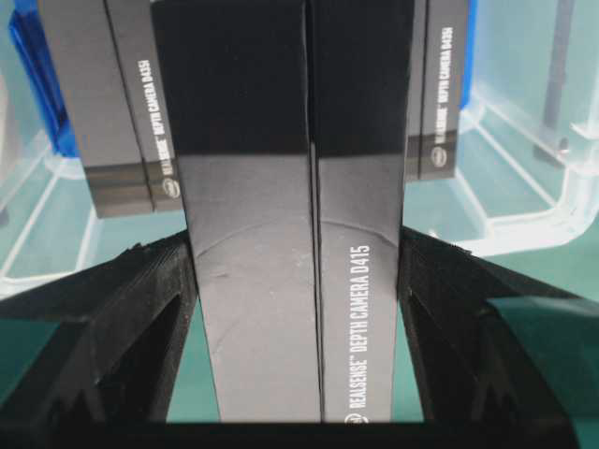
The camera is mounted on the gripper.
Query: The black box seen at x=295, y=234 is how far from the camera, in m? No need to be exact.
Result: about 0.15 m
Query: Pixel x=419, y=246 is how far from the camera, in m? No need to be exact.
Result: about 0.15 m
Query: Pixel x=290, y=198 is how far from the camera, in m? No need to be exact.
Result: about 0.15 m
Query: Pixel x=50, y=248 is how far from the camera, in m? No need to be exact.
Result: about 0.32 m
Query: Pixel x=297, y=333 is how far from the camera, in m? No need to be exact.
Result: about 0.17 m
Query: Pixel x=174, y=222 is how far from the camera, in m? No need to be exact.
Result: about 0.34 m
